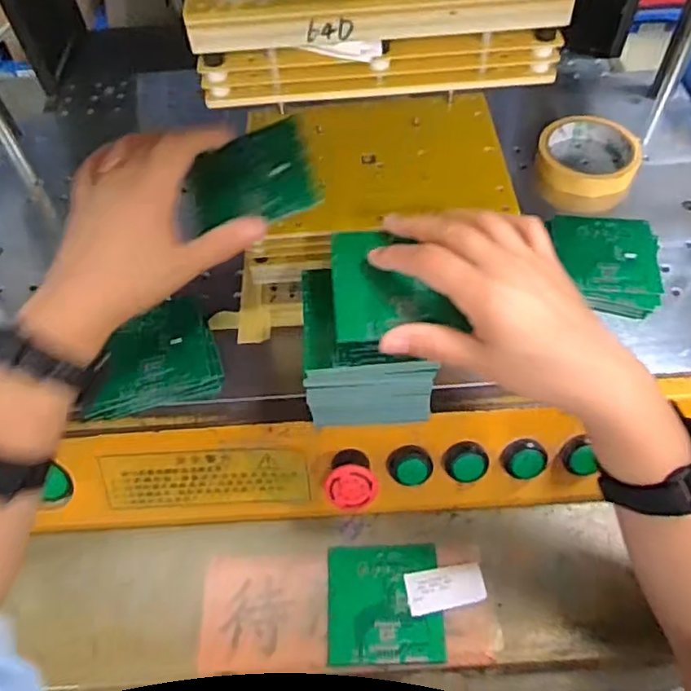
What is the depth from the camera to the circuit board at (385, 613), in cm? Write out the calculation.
Edge pixels: (386, 546), (386, 665)
Actual span across the line of sight ≈ 8.8 cm
Span in the image = 665 - 546 = 119 px
Focal length ≈ 600 px
Depth = focal length · actual span / span in the image = 600 · 8.8 / 119 = 44.4 cm
